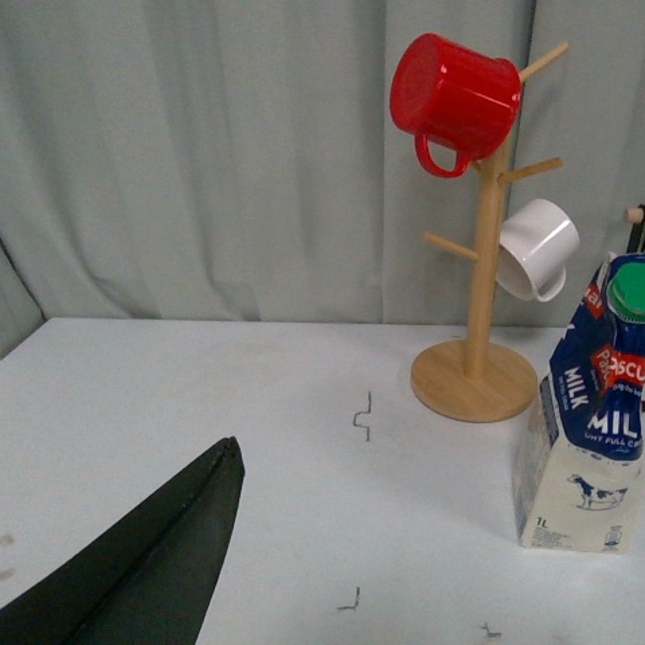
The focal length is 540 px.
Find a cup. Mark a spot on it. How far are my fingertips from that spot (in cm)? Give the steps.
Where the fingertips would meet: at (450, 443), depth ~ 10.2 cm
Cup: at (454, 94), depth ~ 34.9 cm
Ahead = object depth - fingertip depth = 34.9 - 10.2 = 24.7 cm
Right of the fingertips ~ 2.5 cm
Down from the fingertips ~ -17.6 cm
Straight-line distance = sqrt(ahead**2 + right**2 + down**2) = sqrt(24.7**2 + 2.5**2 + (-17.6)**2) = 30.4 cm
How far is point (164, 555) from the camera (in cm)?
7.3
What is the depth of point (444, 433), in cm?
48.2
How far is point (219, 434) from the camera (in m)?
0.474
